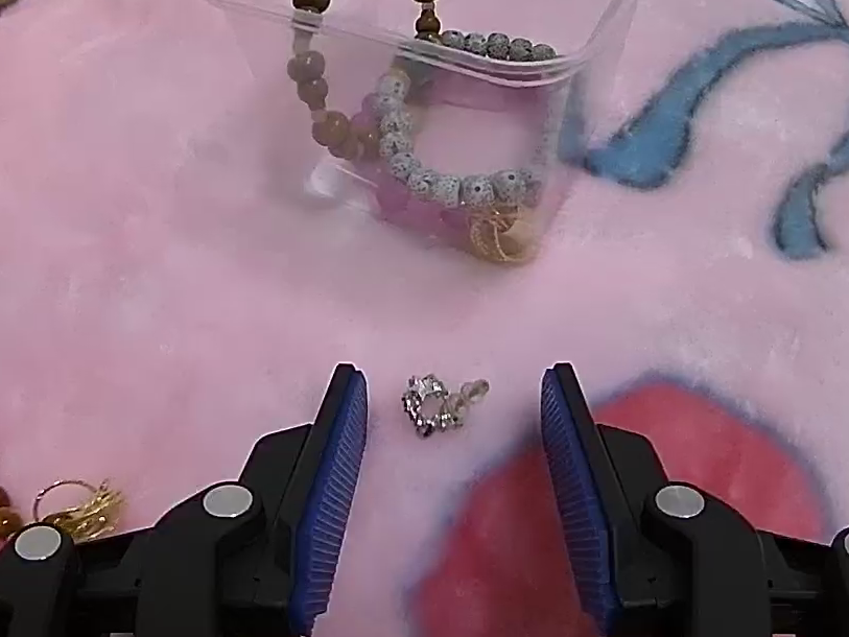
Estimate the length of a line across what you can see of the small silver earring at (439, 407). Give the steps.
Physical size ≈ 1.4 cm
Opposite edges: (402, 403), (469, 411)
Size in pixels = √((469 - 402)² + (411 - 403)²) = 67 px
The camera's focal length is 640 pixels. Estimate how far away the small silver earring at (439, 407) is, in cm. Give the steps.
Depth = focal length · physical size / size in pixels = 640 · 1.4 / 67 = 13.4 cm
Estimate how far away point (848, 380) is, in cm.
12.9
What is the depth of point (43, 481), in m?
0.116
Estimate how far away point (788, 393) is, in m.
0.128
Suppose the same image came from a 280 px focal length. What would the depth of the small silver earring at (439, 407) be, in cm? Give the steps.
Depth = focal length · physical size / size in pixels = 280 · 1.4 / 67 = 5.9 cm
